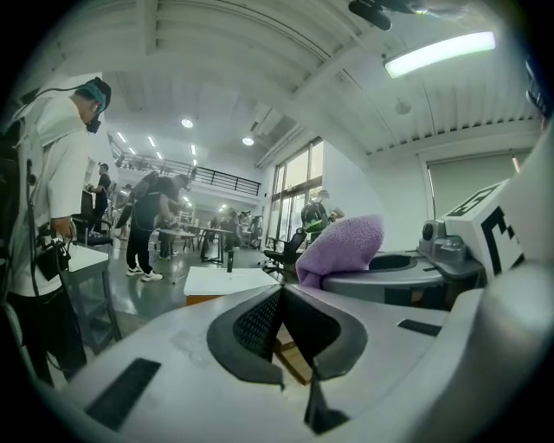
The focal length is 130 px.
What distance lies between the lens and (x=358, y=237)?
103mm

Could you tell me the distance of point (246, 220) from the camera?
5863 millimetres

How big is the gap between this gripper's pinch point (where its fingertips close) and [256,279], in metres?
0.918

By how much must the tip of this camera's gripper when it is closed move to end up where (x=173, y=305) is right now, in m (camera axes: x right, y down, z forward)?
(-1.004, 0.758, 0.790)

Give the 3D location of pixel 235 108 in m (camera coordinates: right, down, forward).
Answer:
(-1.550, -4.033, 3.718)

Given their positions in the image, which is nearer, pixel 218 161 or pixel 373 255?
pixel 373 255

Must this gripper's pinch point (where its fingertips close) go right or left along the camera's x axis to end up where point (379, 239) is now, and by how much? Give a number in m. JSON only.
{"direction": "right", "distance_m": 0.084}

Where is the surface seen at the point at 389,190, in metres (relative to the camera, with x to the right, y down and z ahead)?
(1.937, -0.518, 1.847)

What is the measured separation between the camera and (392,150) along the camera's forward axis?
176.3 cm

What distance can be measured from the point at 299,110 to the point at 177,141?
20.905 feet

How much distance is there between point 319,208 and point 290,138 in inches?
162.34

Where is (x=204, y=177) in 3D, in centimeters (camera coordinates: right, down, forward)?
(-351.5, -202.0, 553.9)

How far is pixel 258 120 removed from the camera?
163.92 inches

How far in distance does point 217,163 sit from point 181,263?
533.6 centimetres

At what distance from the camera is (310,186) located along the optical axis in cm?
413.4

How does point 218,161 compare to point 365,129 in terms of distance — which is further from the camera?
point 218,161

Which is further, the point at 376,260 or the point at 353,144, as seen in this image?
the point at 353,144

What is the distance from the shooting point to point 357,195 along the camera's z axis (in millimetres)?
2398

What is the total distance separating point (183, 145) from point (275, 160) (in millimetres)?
4539

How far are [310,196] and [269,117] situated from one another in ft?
10.756

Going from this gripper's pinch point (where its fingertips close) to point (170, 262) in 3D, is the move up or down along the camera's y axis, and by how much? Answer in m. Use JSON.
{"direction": "down", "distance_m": 0.738}

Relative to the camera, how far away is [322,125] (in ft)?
5.133

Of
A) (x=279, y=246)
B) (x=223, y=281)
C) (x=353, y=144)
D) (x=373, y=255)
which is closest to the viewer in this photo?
(x=373, y=255)

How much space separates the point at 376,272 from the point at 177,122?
7040 mm

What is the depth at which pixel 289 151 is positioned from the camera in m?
5.328

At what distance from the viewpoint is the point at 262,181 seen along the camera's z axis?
264.85 inches

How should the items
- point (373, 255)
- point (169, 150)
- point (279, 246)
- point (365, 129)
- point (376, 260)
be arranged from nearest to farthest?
1. point (373, 255)
2. point (376, 260)
3. point (365, 129)
4. point (279, 246)
5. point (169, 150)
